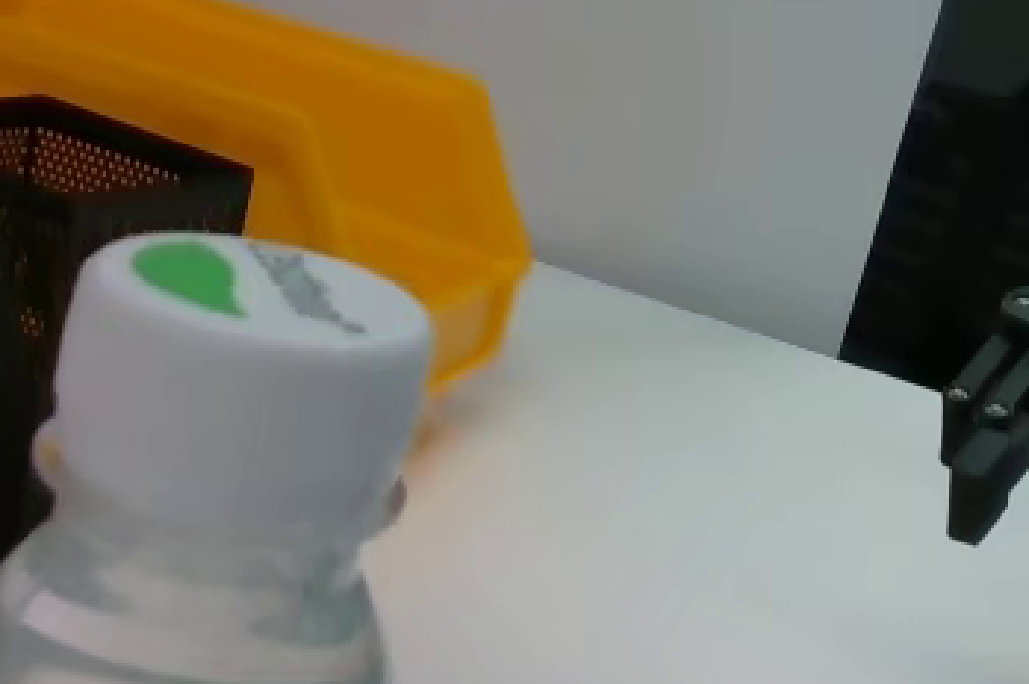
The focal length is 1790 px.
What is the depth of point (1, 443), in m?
0.43
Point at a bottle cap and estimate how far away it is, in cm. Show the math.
Position in the image: (237, 372)
Endpoints: (59, 351), (414, 422)
Span in the image = √((414 − 59)² + (422 − 351)²) = 362 px
Real span ≈ 3.2 cm
Depth = focal length × real span ÷ span in the image = 1790 × 3.2 ÷ 362 = 15.8 cm
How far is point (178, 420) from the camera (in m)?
0.15
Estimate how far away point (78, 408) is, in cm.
16.0
